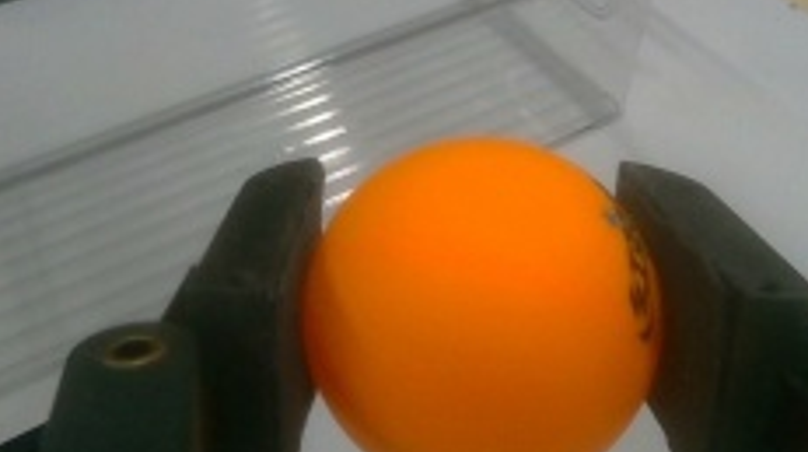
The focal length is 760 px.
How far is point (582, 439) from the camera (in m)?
0.068
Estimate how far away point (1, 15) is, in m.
0.241
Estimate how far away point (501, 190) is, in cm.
6.9
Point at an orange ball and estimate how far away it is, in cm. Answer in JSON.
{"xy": [477, 299], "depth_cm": 6.5}
